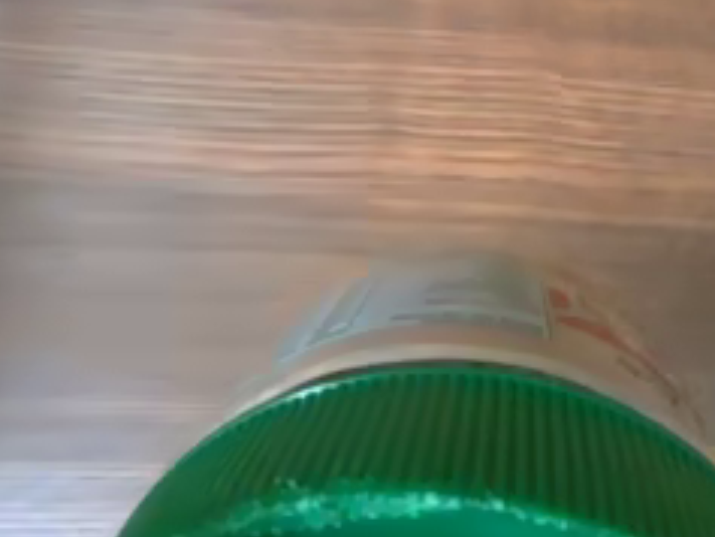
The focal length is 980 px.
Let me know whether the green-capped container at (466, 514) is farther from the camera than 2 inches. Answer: Yes.
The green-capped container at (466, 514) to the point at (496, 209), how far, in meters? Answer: About 0.221 meters.
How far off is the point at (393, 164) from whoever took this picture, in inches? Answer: About 11.2 inches.
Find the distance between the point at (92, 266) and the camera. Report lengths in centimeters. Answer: About 29.6 centimeters.
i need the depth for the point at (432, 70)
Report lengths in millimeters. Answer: About 278 millimeters.
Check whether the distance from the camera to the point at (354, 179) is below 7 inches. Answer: No.
